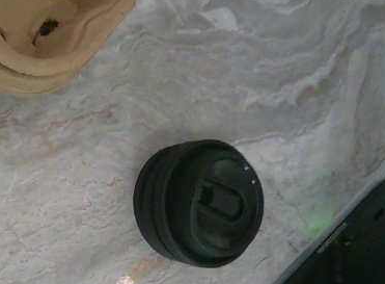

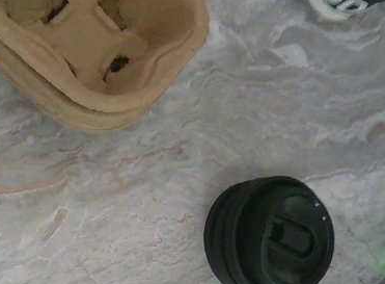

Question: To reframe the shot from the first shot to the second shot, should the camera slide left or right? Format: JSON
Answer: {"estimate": "left"}

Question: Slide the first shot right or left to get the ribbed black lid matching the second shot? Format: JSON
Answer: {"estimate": "right"}

